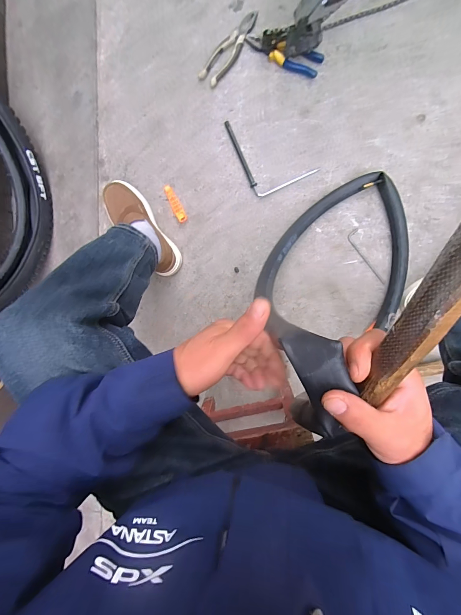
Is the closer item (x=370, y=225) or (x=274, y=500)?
(x=274, y=500)

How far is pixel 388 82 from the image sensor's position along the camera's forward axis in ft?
2.25

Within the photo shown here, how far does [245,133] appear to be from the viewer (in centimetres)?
73.1

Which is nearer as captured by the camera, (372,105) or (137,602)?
(137,602)

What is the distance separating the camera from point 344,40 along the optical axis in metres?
0.68

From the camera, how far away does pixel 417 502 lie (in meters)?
0.26

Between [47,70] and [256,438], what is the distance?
3.368 ft

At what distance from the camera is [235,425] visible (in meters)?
0.80

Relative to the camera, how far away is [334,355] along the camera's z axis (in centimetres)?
24.9

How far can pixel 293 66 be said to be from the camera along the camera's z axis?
27.25 inches

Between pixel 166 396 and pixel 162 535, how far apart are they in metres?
0.10

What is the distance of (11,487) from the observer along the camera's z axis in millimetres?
263

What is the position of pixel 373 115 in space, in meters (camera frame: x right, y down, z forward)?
(0.343, -0.459, 0.695)

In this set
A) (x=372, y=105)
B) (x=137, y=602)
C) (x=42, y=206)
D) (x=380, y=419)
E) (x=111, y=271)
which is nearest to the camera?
(x=137, y=602)

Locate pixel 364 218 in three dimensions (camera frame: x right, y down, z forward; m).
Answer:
(0.336, -0.223, 0.726)

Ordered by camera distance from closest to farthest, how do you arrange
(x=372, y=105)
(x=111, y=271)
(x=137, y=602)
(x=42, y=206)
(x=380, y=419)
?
1. (x=137, y=602)
2. (x=380, y=419)
3. (x=111, y=271)
4. (x=372, y=105)
5. (x=42, y=206)

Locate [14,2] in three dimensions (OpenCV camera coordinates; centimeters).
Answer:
(-55.7, -78.7, 75.0)

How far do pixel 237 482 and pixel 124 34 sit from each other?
3.276ft

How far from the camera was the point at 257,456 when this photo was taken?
0.45m

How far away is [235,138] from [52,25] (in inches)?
22.02

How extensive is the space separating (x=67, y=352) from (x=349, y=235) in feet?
2.21

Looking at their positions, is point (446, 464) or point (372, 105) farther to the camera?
point (372, 105)

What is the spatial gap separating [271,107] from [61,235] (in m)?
0.66
